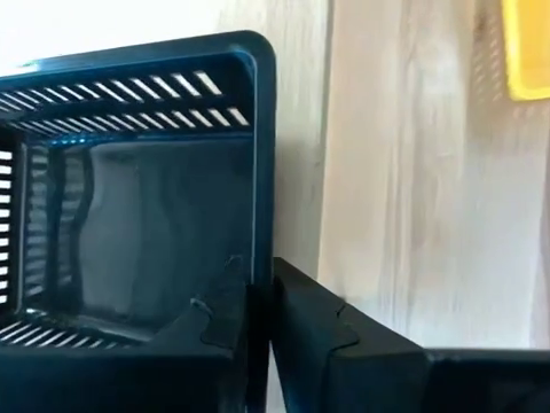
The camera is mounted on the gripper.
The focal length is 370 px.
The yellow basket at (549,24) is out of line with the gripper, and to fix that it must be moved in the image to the left.
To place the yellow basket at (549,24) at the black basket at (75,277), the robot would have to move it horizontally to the left in the image.
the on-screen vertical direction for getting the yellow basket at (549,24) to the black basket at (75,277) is down
